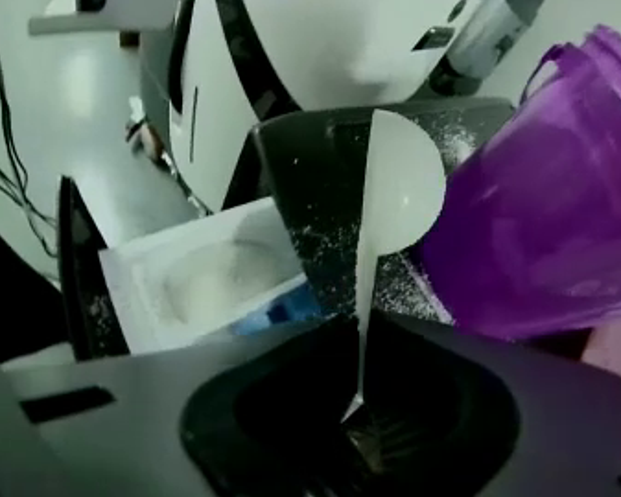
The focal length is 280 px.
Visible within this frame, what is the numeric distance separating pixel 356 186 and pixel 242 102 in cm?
36.2

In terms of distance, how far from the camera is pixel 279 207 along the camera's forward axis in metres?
0.160

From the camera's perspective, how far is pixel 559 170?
8.6 cm

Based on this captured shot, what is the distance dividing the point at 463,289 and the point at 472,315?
0.065 feet

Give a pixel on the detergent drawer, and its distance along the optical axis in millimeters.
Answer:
(209,271), 184 millimeters

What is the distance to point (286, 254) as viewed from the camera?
200 mm

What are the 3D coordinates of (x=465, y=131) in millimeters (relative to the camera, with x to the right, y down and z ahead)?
(176, -129, 265)

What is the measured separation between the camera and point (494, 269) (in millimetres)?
129

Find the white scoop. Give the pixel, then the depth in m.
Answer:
(400, 179), 0.099 m

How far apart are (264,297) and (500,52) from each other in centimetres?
119.2

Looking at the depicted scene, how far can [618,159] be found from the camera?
0.061 m

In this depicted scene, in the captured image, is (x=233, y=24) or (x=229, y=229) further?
(x=233, y=24)

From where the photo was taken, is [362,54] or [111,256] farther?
[362,54]

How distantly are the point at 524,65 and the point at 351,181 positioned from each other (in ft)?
4.606

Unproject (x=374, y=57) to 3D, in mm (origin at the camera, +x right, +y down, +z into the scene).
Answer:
(88, -279, 338)

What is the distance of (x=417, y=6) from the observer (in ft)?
0.869

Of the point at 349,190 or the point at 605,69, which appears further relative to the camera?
the point at 349,190

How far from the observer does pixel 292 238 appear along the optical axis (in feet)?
0.509

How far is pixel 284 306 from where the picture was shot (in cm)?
19.7
